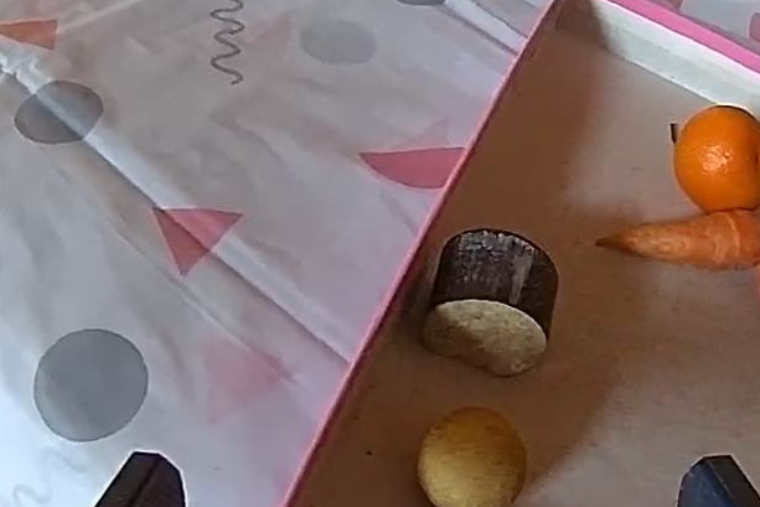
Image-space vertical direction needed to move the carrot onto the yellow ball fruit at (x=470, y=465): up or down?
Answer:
down
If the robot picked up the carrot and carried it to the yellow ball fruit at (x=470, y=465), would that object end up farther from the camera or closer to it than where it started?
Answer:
closer
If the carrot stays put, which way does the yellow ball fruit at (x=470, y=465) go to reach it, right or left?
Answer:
right
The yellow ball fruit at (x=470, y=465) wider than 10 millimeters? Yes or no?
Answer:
yes
